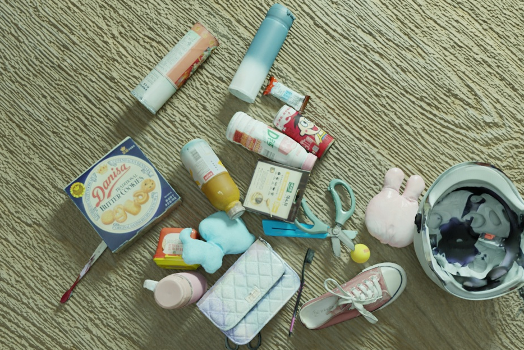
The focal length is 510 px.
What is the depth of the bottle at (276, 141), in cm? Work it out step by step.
Edges: (229, 123), (314, 164)
Real size parallel to the image plane ≈ 20.1 cm
Apparent size = √((314 − 229)² + (164 − 123)²) = 94 px
Depth = focal length × real size / apparent size = 510 × 20.1 / 94 = 109.1 cm
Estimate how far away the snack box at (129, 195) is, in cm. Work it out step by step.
Edges: (88, 222), (155, 168)
Real size parallel to the image plane ≈ 18.5 cm
Apparent size = √((155 − 88)² + (222 − 168)²) = 86 px
Depth = focal length × real size / apparent size = 510 × 18.5 / 86 = 109.7 cm
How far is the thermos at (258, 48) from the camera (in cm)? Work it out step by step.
Edges: (284, 7), (239, 98)
Real size parallel to the image plane ≈ 22.4 cm
Apparent size = √((284 − 239)² + (98 − 7)²) = 102 px
Depth = focal length × real size / apparent size = 510 × 22.4 / 102 = 112.0 cm
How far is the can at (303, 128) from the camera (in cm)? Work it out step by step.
Edges: (277, 112), (328, 149)
Real size parallel to the image plane ≈ 13.5 cm
Apparent size = √((328 − 277)² + (149 − 112)²) = 63 px
Depth = focal length × real size / apparent size = 510 × 13.5 / 63 = 109.3 cm
